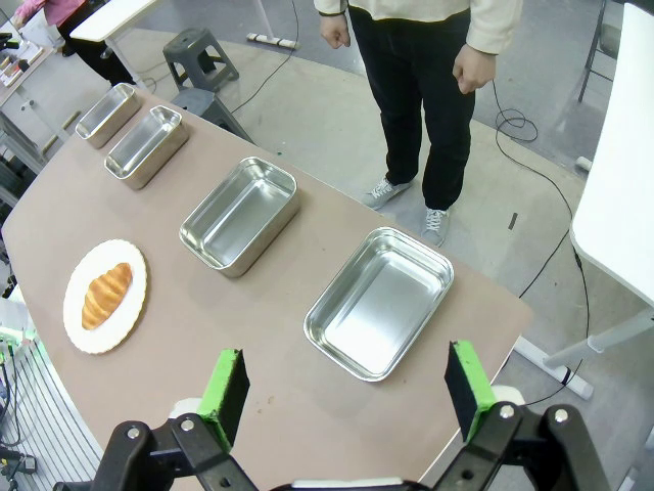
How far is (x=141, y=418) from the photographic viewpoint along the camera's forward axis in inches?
19.39

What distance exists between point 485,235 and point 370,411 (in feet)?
3.993

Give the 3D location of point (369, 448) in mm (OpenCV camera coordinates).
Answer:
(53, 249, 424)

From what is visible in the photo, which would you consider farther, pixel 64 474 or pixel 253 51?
pixel 253 51

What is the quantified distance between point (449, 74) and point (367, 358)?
73.9 centimetres

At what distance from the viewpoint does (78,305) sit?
0.596 metres

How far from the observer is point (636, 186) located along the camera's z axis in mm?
490

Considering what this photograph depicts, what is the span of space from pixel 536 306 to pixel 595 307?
276mm

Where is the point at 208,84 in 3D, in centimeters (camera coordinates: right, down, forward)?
(-76.3, -108.3, 211.9)

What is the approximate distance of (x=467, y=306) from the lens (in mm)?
478

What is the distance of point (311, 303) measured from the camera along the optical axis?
20.55 inches

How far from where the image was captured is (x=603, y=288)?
123.9cm

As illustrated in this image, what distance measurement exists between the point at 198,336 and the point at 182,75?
2339 mm

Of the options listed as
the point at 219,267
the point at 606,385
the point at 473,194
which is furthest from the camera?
the point at 473,194

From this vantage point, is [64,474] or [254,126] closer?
[64,474]

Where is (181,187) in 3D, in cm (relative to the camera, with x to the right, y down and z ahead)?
(-28.5, -12.7, 67.3)

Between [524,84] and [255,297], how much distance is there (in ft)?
6.716

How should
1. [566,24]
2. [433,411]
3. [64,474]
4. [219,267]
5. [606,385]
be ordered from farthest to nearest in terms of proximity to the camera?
1. [566,24]
2. [606,385]
3. [64,474]
4. [219,267]
5. [433,411]

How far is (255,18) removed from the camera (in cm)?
256.7

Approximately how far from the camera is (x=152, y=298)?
0.580 metres

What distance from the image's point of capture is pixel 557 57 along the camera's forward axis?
6.017 ft

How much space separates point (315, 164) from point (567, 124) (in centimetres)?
139.3
